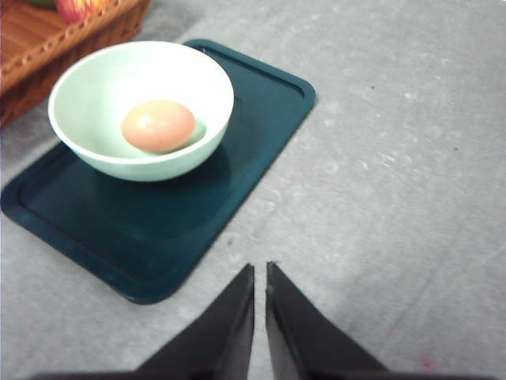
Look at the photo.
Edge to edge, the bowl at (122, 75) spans 12.9 cm.
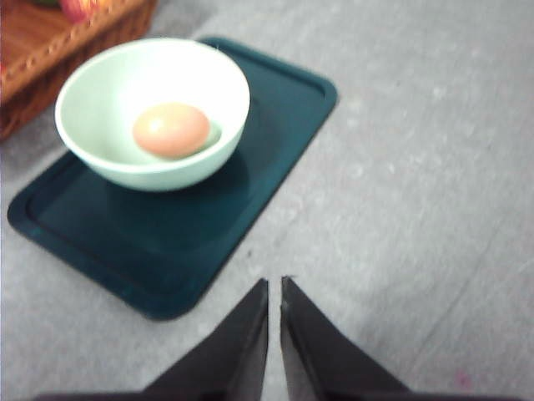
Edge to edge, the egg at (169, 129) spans 5.5 cm.
